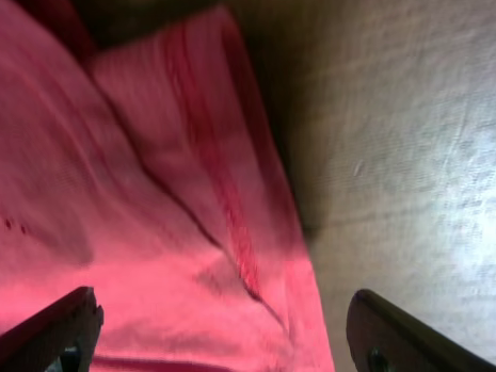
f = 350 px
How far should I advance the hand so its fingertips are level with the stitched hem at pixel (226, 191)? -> It's 2.4 cm.
